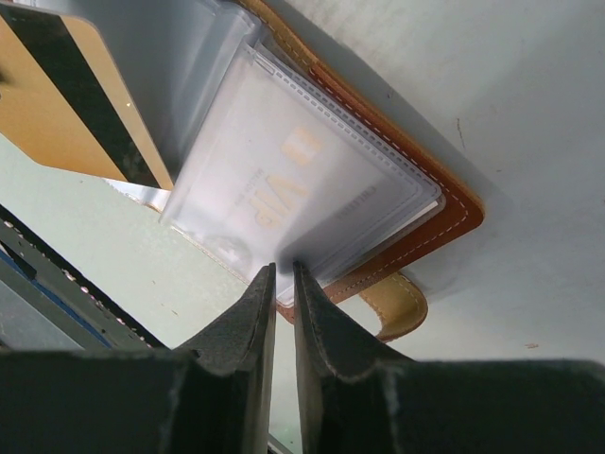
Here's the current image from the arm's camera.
### Identify whichever of the spot at pixel 386,47 and the spot at pixel 101,275 lies farther from the camera.
the spot at pixel 101,275

### How far does the spot at pixel 101,275 sit from the spot at pixel 53,401?
~0.251 m

### Would you say the spot at pixel 147,370 is behind the spot at pixel 454,173, depth-wise, from the camera's view? (yes/no)
no

### How far off is the spot at pixel 451,109 from whoever took this picture?
~0.096 m

### am i right that the spot at pixel 53,401 is further from camera than the spot at pixel 214,182
(yes/no)
no

### Roughly how far is the spot at pixel 147,370 from the spot at pixel 454,173 in the actual scene?
~0.092 m

### What's the straight distance from the spot at pixel 451,109 over to the spot at pixel 386,47?
~0.021 m

